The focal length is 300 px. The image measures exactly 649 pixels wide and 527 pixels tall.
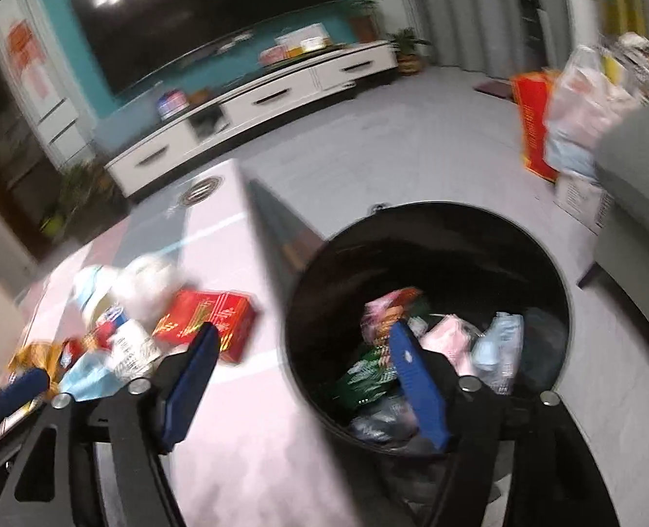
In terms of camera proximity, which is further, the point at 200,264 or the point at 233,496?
the point at 200,264

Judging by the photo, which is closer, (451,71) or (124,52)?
(124,52)

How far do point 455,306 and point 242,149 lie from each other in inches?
67.70

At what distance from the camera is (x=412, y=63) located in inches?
72.52

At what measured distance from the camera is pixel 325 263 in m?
0.266

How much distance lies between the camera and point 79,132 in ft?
4.715

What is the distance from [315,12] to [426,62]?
3.430 ft

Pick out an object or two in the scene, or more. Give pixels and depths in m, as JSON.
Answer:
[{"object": "black round bin", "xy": [428, 316], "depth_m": 0.310}]

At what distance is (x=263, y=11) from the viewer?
1.406 m

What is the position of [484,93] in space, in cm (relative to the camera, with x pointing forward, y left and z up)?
(141.7, -99.4, 101.6)

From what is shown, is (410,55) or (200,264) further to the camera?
(410,55)

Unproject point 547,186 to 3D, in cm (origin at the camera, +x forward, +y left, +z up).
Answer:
(79.5, -77.3, 25.1)

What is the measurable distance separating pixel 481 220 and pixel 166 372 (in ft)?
0.870

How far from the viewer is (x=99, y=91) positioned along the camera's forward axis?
1.338 m

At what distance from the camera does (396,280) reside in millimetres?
322

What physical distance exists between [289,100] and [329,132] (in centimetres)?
42.0

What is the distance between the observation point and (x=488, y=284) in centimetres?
28.1

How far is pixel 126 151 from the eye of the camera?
145.3cm
